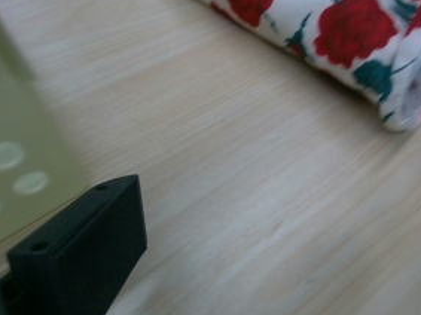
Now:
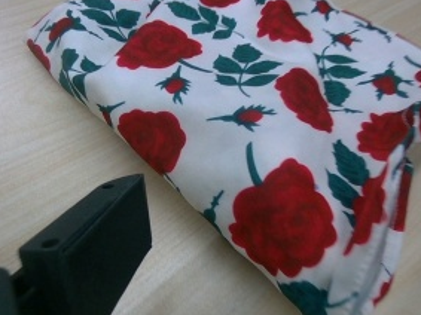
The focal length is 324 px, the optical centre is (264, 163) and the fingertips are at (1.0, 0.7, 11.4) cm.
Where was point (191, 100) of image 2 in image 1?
out of view
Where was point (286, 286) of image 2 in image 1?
[360, 68]
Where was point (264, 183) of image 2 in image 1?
[342, 1]
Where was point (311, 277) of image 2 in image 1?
[380, 55]
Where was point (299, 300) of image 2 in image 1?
[370, 75]
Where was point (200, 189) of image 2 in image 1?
[292, 16]
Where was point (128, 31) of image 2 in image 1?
out of view
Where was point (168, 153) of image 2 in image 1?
out of view
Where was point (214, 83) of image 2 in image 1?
out of view
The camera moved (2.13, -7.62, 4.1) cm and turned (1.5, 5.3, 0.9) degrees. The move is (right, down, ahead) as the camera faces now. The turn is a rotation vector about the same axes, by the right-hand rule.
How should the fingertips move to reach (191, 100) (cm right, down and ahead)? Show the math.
Same point in image 1: out of view, so can't triangulate
Depth by eye ~ 13.4 cm
Right of the camera = (x - centre x) * depth / focal length = (191 - 264) * 13.4 / 324 = -3.0 cm
Down from the camera = (y - centre y) * depth / focal length = (100 - 163) * 13.4 / 324 = -2.6 cm
Offset = (right, down, depth) - fingertips = (-3.0, -2.6, 13.4) - (1.0, 0.7, 11.4) = (-4.0, -3.3, 2.0) cm
Would closing now pinch that exact spot? no
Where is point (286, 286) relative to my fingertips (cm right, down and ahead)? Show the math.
Same point in image 1: (360, 68)
Lens distortion: small
Without the rotation = (360, 68) rotated by (-1.5, -5.3, -0.9) degrees = (326, 78)
Shift in y = 78 - 286 = -208 px
Pixels from centre = 78 - 163 = -85 px
Depth = (focal length * move down - pixels from centre * move ahead) / shift = (324 * (-7.62) - (-85) * 4.1) / (-208) = (-2468.88 - (-348.5)) / (-208) = -2120.38 / (-208) = 10.2 cm
Right of the camera = (x - centre x) * depth / focal length = (286 - 264) * 10.2 / 324 = 0.7 cm
Down from the camera = (y - centre y) * depth / focal length = (286 - 163) * 10.2 / 324 = 3.9 cm
Offset = (right, down, depth) - fingertips = (0.7, 3.9, 10.2) - (1.0, 0.7, 11.4) = (-0.3, 3.2, -1.2) cm
Would closing now pinch that exact spot? no
